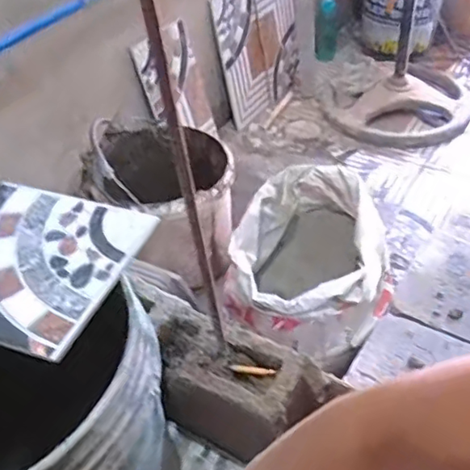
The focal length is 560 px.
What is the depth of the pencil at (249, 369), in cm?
69.6
